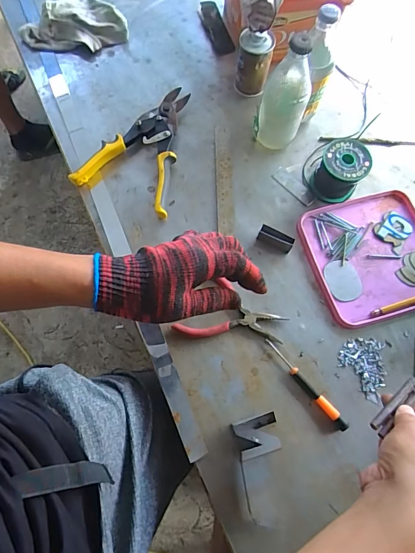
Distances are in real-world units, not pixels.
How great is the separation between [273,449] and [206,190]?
1.252 ft

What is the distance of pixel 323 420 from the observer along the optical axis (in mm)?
479

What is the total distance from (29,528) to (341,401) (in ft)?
1.23

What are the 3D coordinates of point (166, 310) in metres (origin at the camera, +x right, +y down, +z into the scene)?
(-0.038, 0.031, 0.344)

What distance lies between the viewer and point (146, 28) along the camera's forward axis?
701 millimetres

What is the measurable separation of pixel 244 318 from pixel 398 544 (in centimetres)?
29.4

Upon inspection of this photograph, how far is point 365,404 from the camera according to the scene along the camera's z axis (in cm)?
48.6

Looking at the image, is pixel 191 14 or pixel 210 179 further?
pixel 191 14

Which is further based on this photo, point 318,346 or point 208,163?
point 208,163

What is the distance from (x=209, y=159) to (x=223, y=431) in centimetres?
40.9

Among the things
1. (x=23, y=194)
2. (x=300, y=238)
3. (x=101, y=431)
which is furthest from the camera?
(x=23, y=194)

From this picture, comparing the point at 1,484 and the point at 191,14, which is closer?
the point at 1,484

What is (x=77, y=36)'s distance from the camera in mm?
646

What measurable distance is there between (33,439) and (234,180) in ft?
1.45

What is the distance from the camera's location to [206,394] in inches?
19.01

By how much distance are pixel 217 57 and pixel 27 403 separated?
0.65m

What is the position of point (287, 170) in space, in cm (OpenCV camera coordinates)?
(13.1, -17.2, 60.6)

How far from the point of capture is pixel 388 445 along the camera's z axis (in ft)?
1.07

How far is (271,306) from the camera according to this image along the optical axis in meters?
0.53

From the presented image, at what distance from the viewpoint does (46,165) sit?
1.46 metres

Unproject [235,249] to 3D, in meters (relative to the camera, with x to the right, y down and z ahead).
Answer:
(0.028, -0.027, 0.373)

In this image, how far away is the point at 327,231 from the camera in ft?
1.86

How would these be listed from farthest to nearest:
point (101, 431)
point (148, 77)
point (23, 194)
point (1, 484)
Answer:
point (23, 194)
point (148, 77)
point (101, 431)
point (1, 484)
